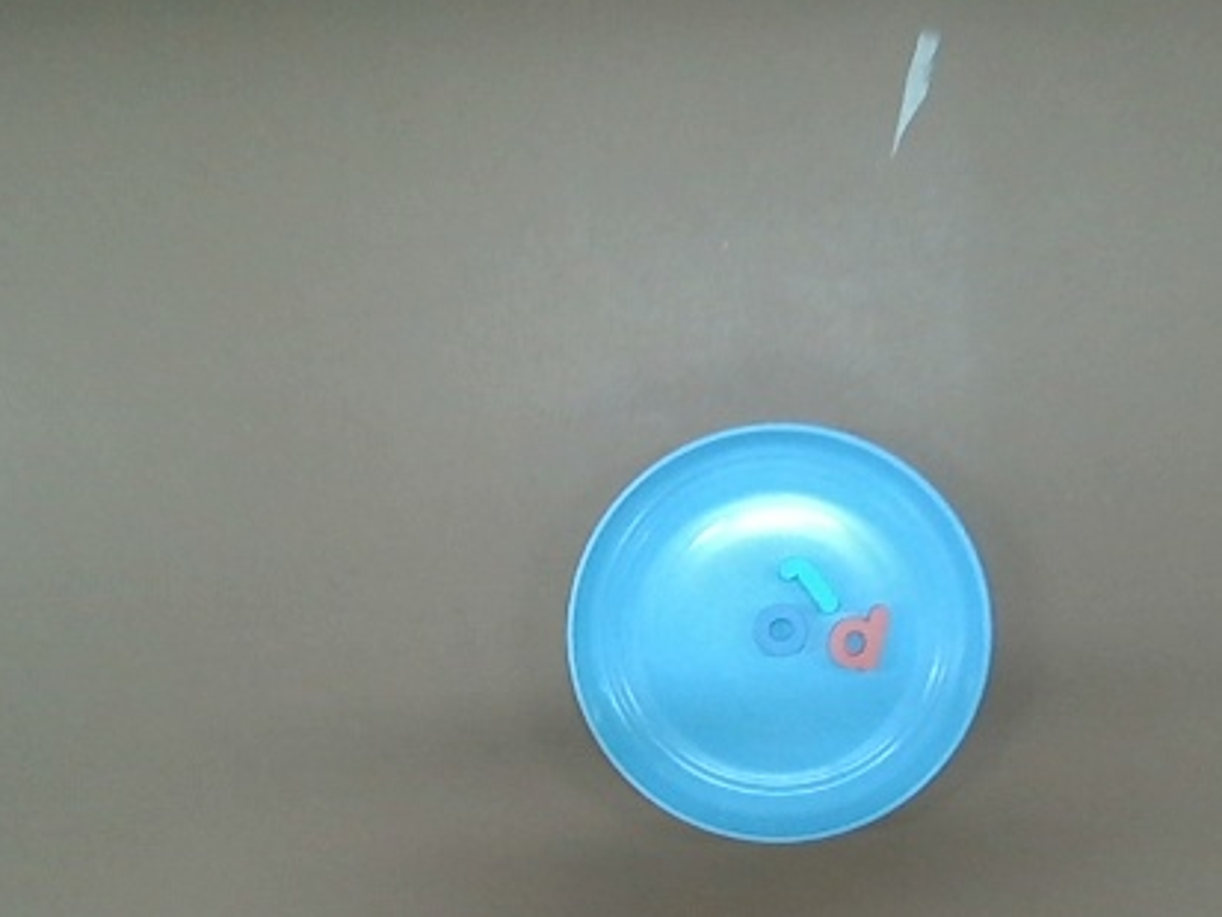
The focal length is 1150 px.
From the viewpoint of this photo, the blue plate is 54.8 cm away.
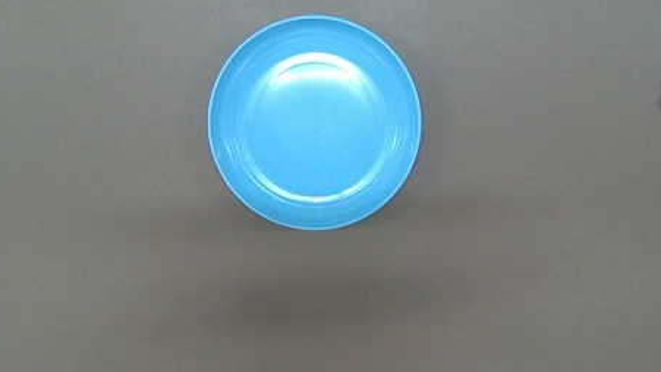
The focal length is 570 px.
From the viewpoint of this photo, the blue plate is 53.5 cm away.
